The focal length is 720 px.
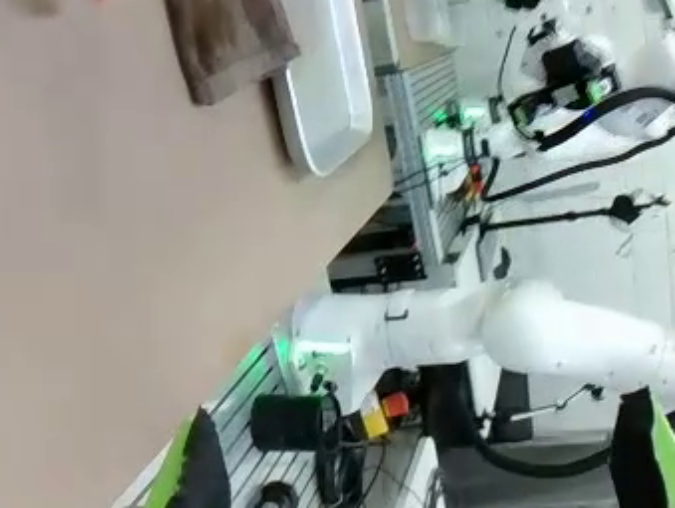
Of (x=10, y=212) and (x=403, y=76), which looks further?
(x=403, y=76)

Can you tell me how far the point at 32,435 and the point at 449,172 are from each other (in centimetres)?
186.2

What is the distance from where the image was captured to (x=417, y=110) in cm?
210.0

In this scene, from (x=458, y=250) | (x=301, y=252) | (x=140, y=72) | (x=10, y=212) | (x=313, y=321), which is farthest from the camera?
(x=458, y=250)

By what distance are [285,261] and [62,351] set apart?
1.135 ft

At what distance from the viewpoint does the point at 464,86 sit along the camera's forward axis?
131.10 inches

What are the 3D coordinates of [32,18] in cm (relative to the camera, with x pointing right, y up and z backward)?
(-19.1, 14.3, -40.6)

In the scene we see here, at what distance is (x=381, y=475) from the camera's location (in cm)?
127.2

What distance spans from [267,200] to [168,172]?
0.17 m

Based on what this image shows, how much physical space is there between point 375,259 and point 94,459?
1878 mm

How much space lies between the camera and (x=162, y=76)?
54.7 cm

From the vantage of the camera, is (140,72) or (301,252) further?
(301,252)

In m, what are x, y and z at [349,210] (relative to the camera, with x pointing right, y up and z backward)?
(0.015, 0.057, -0.942)

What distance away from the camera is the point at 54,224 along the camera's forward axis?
16.62 inches

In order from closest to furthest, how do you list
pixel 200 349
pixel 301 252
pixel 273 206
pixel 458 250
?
pixel 200 349 < pixel 273 206 < pixel 301 252 < pixel 458 250

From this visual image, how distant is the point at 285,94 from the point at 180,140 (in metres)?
0.18

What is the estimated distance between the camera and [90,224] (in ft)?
1.50

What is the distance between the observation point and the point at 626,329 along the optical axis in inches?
35.85

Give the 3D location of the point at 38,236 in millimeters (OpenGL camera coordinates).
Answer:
(-178, 8, -406)

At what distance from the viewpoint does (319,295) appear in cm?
108.2

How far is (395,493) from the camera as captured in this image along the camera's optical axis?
47.90 inches

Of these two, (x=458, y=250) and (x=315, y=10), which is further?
(x=458, y=250)

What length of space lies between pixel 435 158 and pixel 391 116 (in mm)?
185
